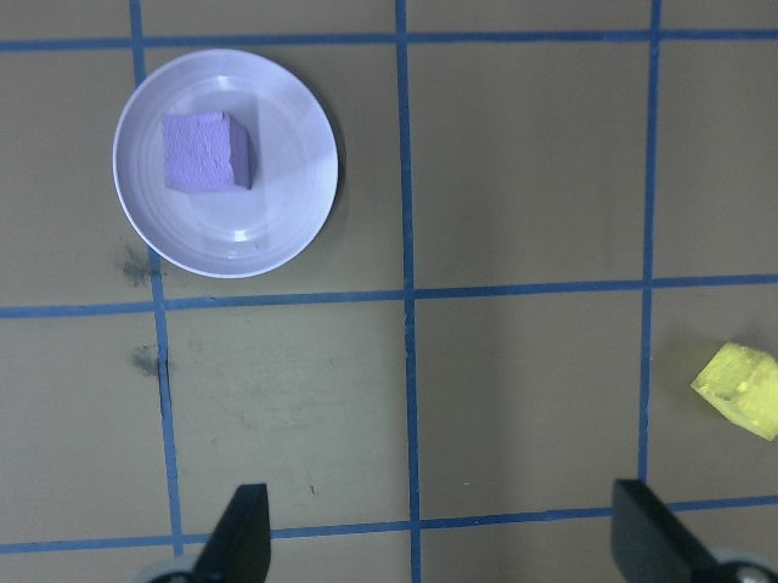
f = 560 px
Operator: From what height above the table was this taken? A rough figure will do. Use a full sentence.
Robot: The lens's height over the table is 55 cm.
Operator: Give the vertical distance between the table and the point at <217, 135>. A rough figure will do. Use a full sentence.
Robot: Measured up from the table, the point at <217, 135> is at 7 cm.
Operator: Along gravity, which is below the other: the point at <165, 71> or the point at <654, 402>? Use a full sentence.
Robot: Of the point at <165, 71> and the point at <654, 402>, the point at <654, 402> is lower.
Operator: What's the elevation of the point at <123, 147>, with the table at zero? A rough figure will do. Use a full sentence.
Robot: The point at <123, 147> is 2 cm above the table.
